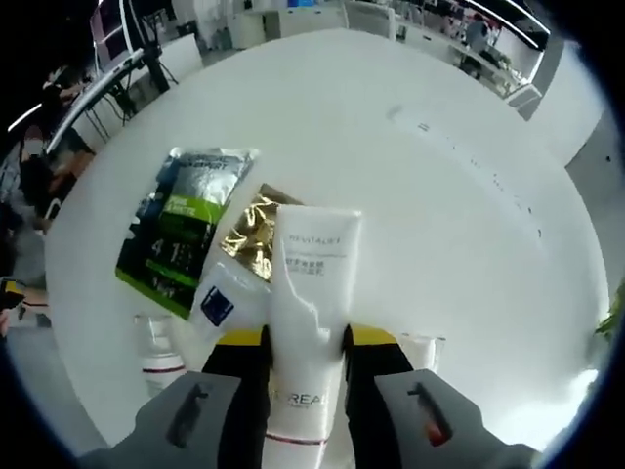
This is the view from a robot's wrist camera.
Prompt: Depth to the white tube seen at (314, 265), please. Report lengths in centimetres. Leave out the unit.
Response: 10.9

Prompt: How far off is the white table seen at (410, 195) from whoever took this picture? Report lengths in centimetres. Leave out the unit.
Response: 16.8

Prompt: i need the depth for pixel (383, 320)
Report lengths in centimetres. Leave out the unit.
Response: 12.8

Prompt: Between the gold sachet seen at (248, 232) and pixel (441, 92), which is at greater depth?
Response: pixel (441, 92)

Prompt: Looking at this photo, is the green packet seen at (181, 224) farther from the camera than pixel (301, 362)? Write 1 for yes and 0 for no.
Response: 1

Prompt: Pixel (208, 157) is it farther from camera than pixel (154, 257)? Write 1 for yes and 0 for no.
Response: 1

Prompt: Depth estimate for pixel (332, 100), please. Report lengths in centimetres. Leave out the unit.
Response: 22.9

